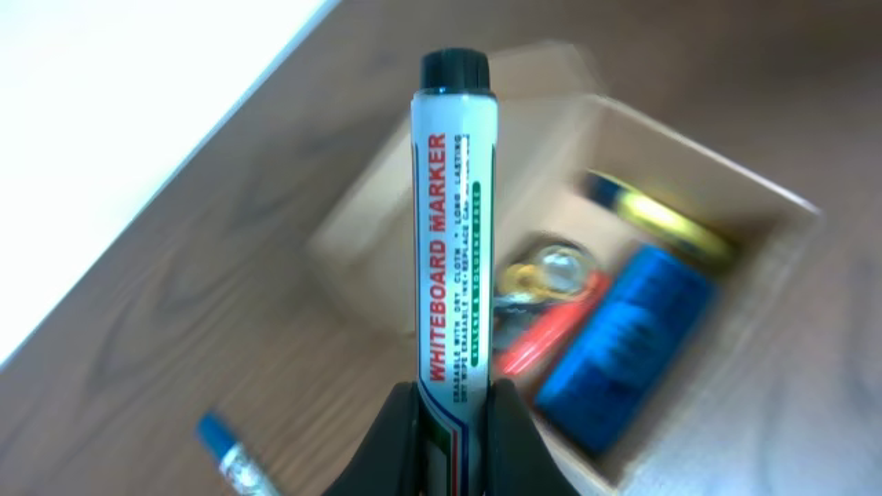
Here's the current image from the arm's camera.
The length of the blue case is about 0.145 meters.
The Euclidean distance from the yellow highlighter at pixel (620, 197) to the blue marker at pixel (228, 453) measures 0.374 meters.
